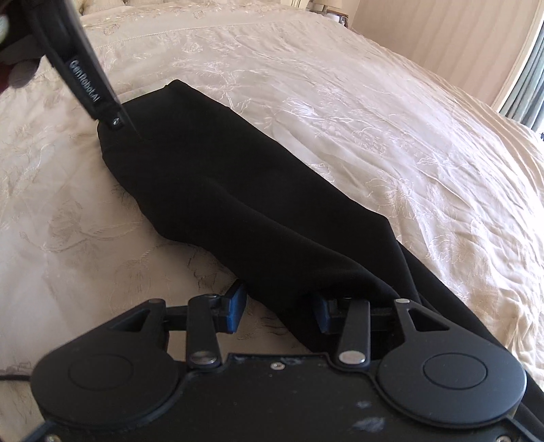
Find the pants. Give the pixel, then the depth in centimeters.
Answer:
(221, 190), 17.6 centimeters

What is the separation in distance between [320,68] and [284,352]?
589 millimetres

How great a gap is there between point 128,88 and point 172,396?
43.6cm

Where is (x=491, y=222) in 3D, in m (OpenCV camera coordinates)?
(0.333, -0.001, 0.295)

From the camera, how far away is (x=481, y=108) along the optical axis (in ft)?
2.555

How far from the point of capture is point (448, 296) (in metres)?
0.195

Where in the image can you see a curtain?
[530,85]

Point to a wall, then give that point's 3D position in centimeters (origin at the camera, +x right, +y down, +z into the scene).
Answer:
(442, 34), at (128.7, -149.5, 125.6)

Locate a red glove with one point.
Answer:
[10, 74]

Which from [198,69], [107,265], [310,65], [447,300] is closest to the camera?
[107,265]

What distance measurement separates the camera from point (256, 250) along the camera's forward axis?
0.443 ft

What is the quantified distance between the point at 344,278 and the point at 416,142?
375 mm

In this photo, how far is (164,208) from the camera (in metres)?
0.178

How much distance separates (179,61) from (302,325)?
19.88 inches

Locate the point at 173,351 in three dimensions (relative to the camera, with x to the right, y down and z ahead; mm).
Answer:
(-61, 74, 124)

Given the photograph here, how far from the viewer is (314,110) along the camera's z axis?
351mm

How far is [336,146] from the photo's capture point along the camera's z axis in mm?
298

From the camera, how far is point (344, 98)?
0.419m

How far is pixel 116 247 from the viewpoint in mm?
170

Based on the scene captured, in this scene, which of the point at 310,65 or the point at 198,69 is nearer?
the point at 198,69
